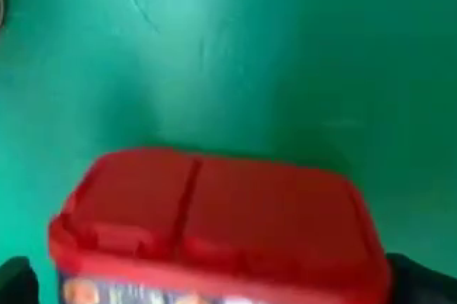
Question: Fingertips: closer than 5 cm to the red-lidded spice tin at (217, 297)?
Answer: yes

